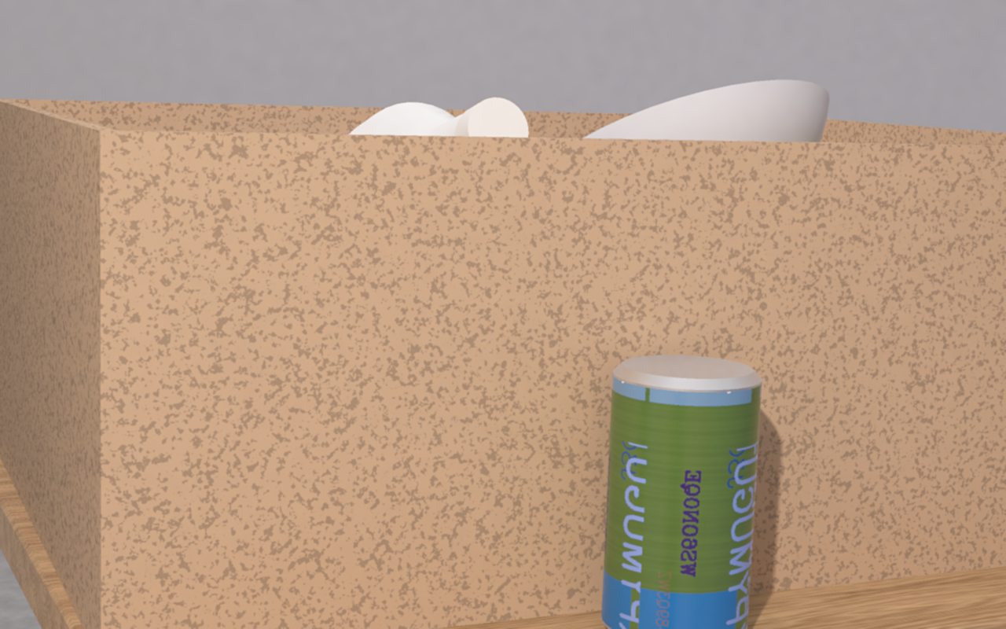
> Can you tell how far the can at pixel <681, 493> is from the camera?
0.701 m
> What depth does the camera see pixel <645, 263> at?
0.749 m
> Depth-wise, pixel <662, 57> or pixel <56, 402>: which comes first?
pixel <56, 402>
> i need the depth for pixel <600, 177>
0.734 m
